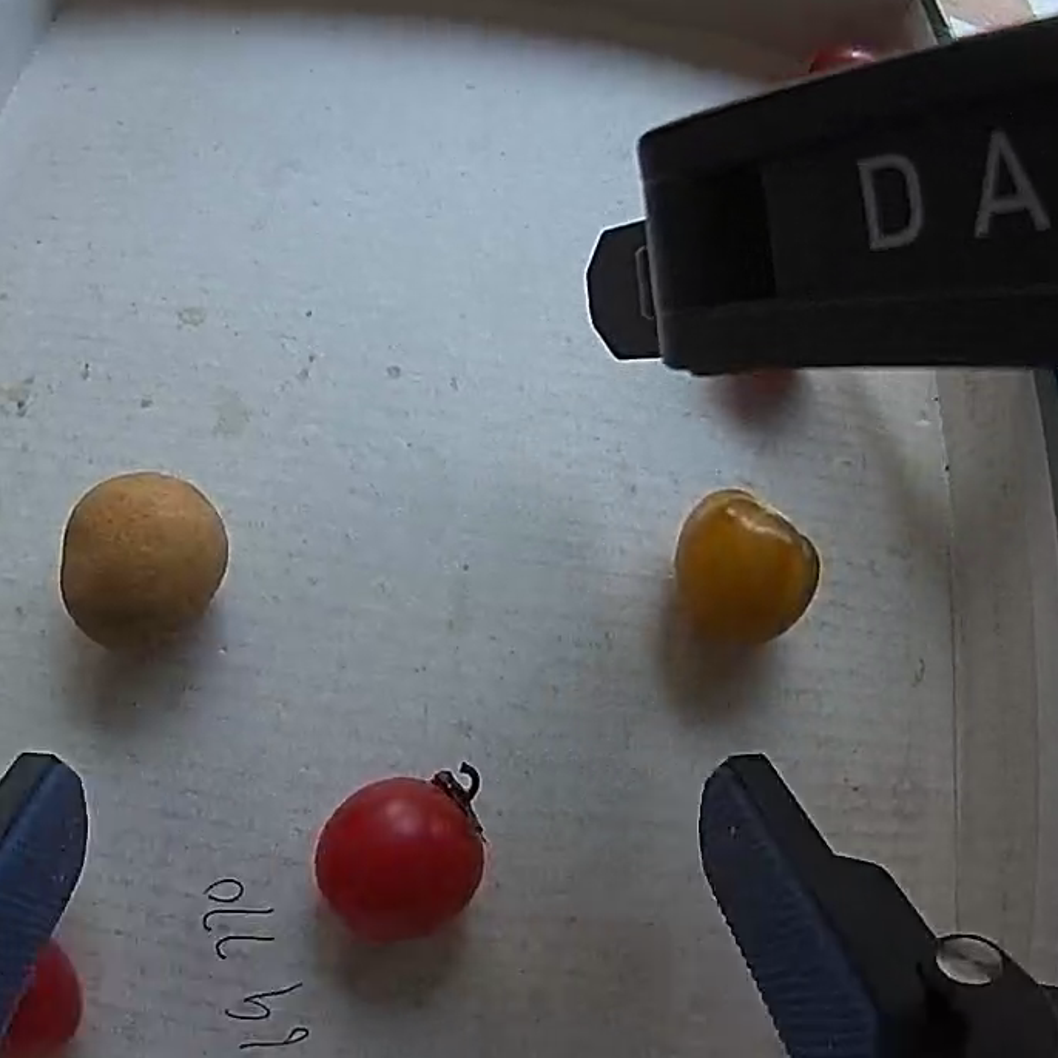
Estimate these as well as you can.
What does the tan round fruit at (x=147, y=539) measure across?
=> 2.4 centimetres
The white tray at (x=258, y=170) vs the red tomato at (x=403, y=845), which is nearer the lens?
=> the red tomato
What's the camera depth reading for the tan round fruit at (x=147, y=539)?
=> 12.5 centimetres
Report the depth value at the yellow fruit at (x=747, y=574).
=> 13.1 centimetres
